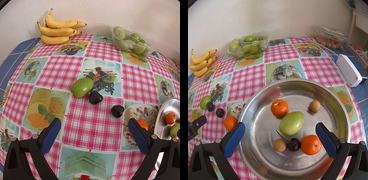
(1) please estimate depth for the orange near (x=143, y=124)
Report lengths in centimeters. Roughly is fine.
Solution: 14cm
(2) Which sits in front relative to the camera, the green fruit near (x=82, y=87) or the spot at (x=65, y=87)?
Solution: The green fruit near (x=82, y=87)
(3) Which lies at a shorter distance from the camera: the spot at (x=98, y=38) or the spot at (x=122, y=98)?
Solution: The spot at (x=122, y=98)
(4) I want to know how far the orange near (x=143, y=124) is from the green fruit near (x=82, y=87). Report lengths in centimeters. Roughly is fine.
Solution: 15cm
(5) 50cm: is the spot at (x=111, y=82) farther than that from the camera? Answer yes or no.
Solution: No
